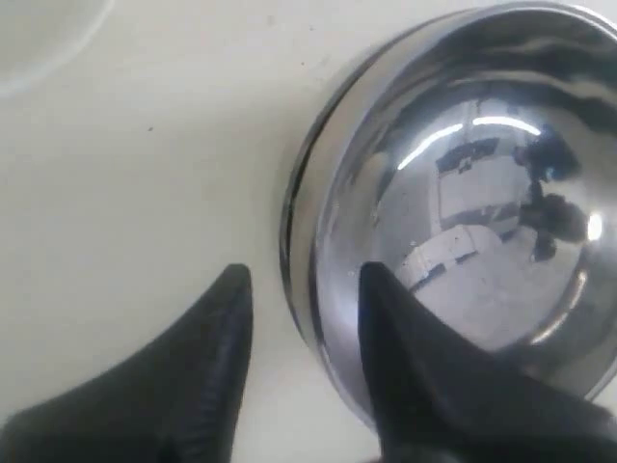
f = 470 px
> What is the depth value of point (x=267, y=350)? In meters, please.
0.221
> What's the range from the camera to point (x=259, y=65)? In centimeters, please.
19.9
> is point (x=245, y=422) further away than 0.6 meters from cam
No.
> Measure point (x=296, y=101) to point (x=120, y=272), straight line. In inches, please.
4.1
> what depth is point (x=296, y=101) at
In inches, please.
8.1
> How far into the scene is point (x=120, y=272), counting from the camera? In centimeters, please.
19.9
